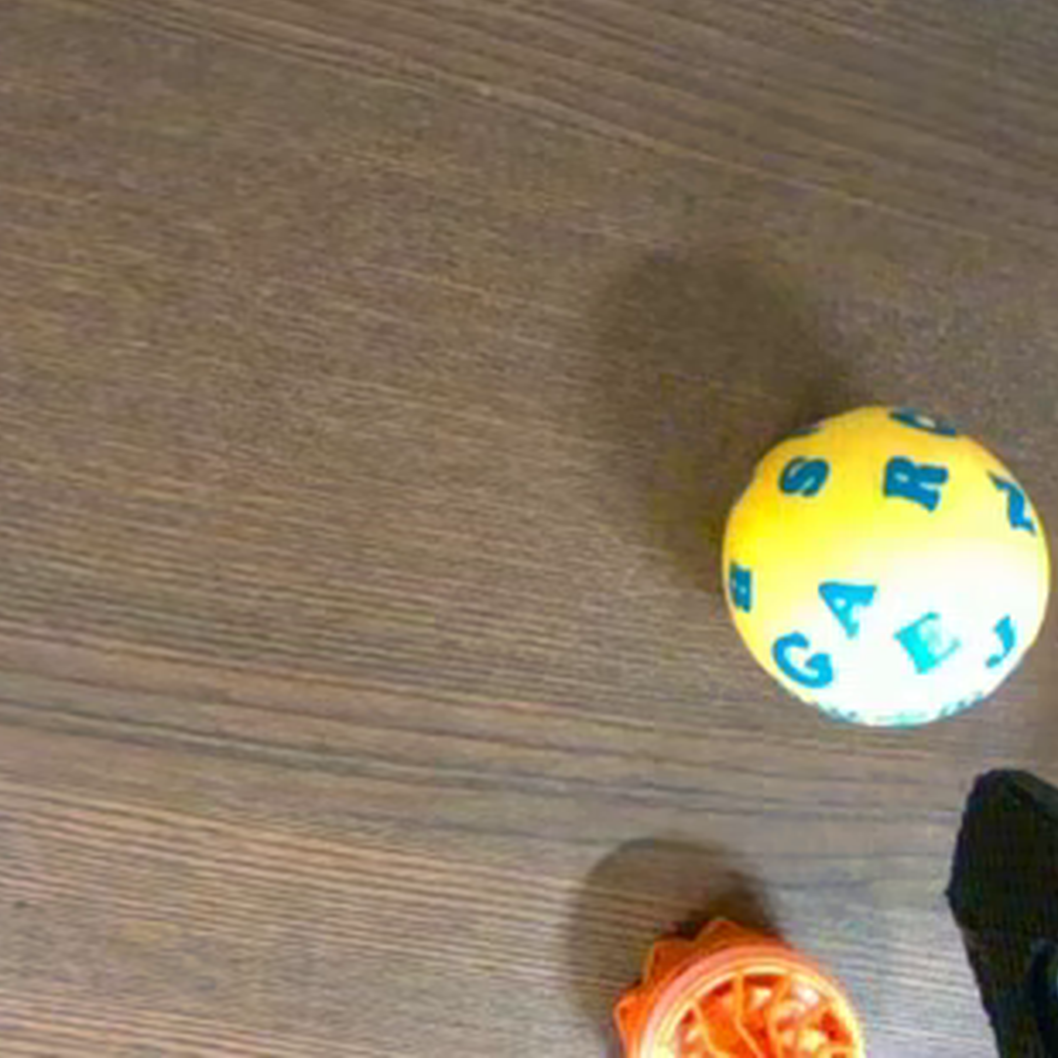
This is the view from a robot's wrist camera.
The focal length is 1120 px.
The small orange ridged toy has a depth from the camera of 0.241 metres.
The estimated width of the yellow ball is 0.062 metres.
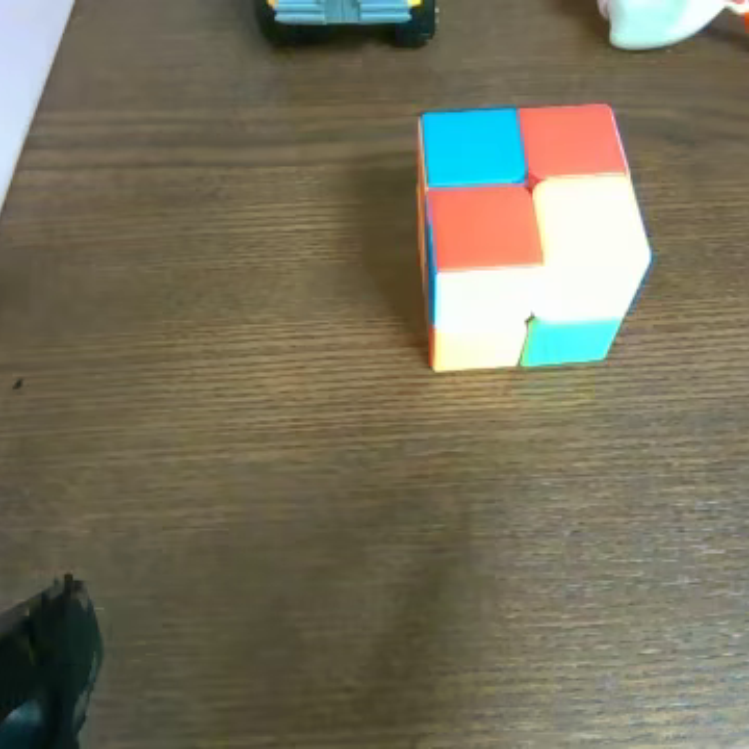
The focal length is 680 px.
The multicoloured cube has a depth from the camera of 0.155 metres.
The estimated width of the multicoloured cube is 0.051 metres.
